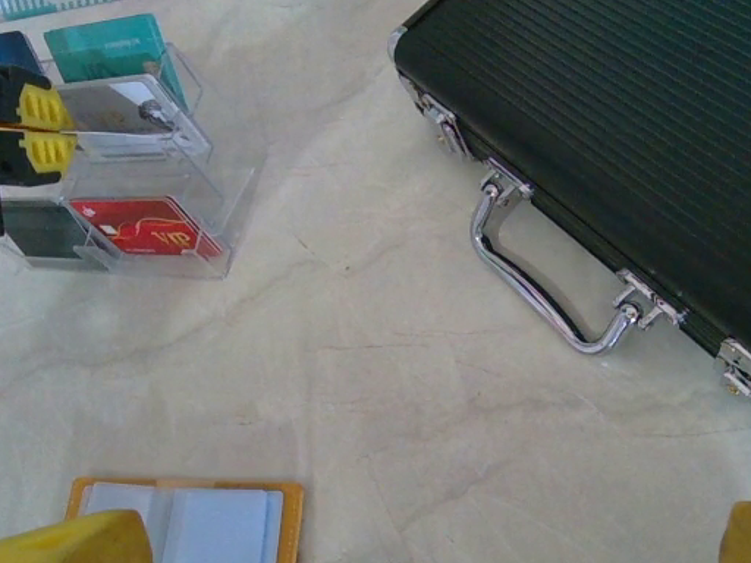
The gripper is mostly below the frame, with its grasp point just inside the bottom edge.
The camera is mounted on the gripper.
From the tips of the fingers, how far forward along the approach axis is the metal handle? I'd say 226 mm.
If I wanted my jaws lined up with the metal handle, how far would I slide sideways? Roughly 35 mm right.
